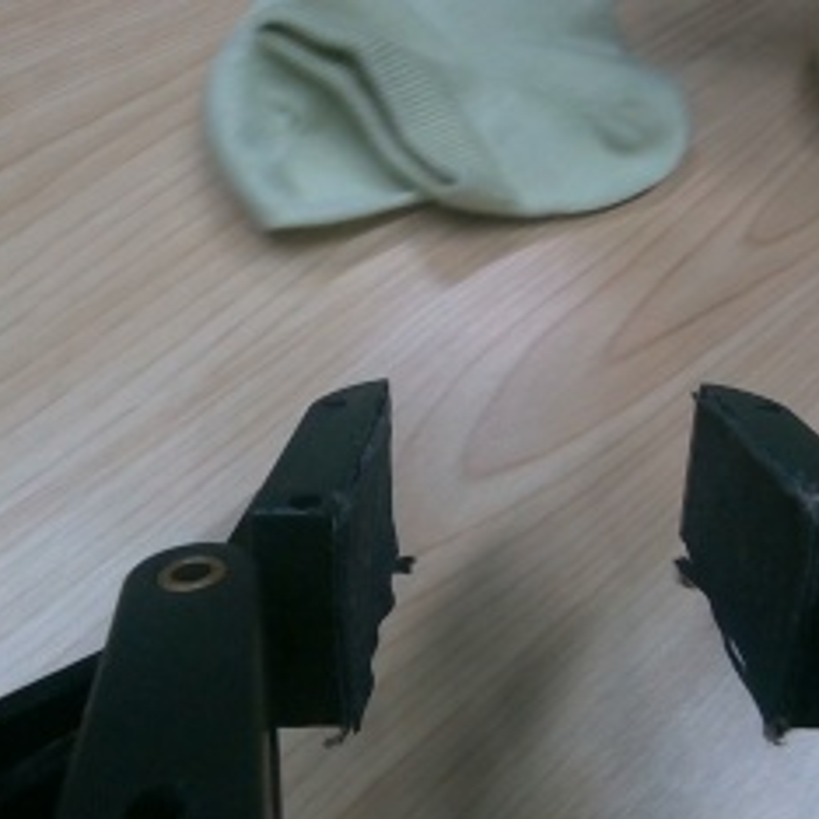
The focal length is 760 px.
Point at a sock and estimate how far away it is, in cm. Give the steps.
Position in the image: (481, 106)
Edge pixels: (208, 113), (684, 113)
Apparent span = 684 - 208 = 476 px
Actual span ≈ 10.7 cm
Distance from the camera = focal length · actual span / apparent span = 760 · 10.7 / 476 = 17.1 cm
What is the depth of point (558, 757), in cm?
11.3
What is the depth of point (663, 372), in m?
0.15
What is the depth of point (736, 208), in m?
0.18
